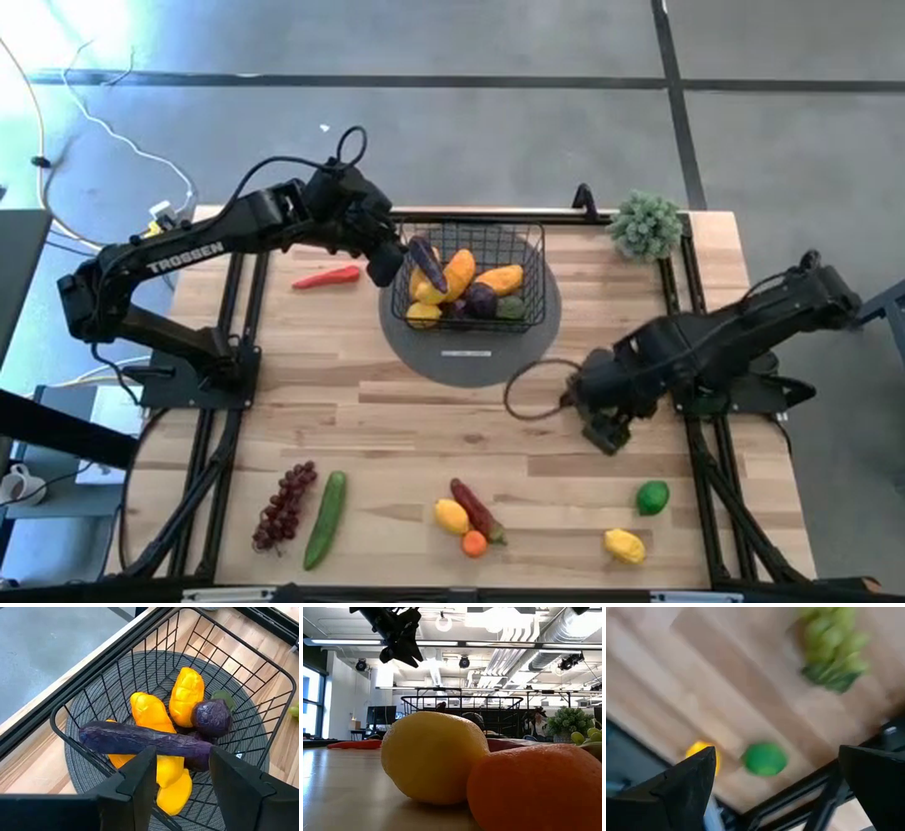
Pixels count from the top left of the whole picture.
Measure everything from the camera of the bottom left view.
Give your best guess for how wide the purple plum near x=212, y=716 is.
5.5 centimetres

